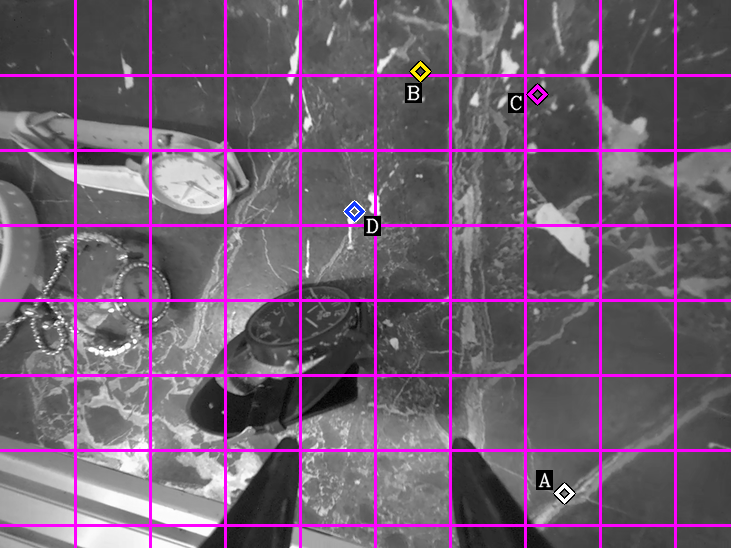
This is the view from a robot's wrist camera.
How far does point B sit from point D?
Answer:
55 mm
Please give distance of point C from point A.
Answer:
153 mm
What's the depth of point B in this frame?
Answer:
118 mm
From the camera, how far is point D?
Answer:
129 mm
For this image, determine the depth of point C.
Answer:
114 mm
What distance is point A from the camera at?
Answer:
131 mm
